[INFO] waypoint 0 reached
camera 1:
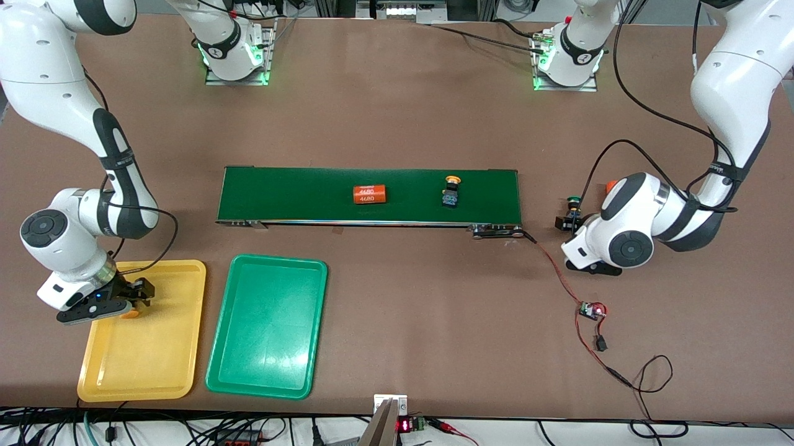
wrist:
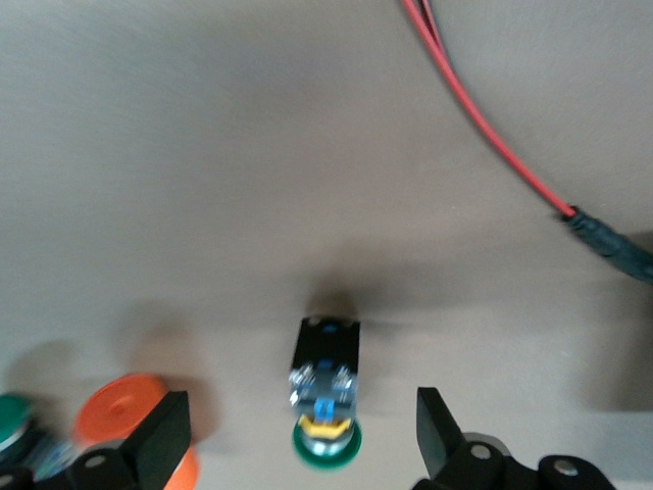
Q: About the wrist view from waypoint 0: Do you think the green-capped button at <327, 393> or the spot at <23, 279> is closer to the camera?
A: green-capped button at <327, 393>
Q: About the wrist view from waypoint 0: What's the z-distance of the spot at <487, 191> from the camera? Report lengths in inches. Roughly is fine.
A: 6
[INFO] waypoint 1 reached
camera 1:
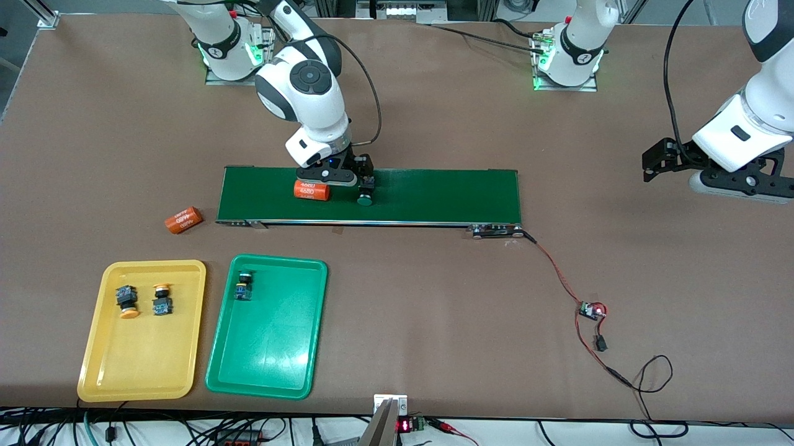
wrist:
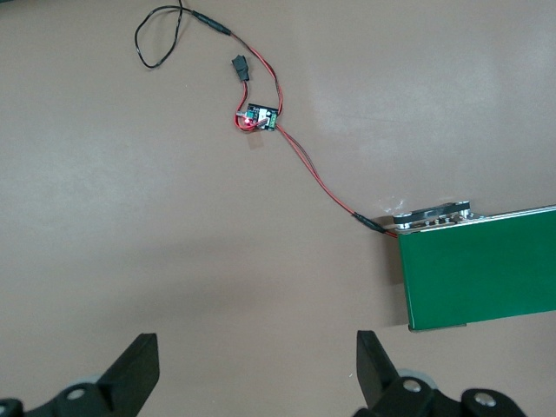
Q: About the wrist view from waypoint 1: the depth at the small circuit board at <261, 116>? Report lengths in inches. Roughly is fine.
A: 21
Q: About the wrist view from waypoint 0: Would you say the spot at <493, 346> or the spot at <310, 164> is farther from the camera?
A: spot at <493, 346>
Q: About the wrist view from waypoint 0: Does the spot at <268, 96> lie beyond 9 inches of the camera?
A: No.
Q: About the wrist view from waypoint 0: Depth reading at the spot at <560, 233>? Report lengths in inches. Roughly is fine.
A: 6
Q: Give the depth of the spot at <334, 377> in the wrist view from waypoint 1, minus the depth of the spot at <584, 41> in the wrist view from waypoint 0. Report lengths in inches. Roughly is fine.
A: 18
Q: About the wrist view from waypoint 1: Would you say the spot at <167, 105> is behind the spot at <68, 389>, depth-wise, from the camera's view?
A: Yes.
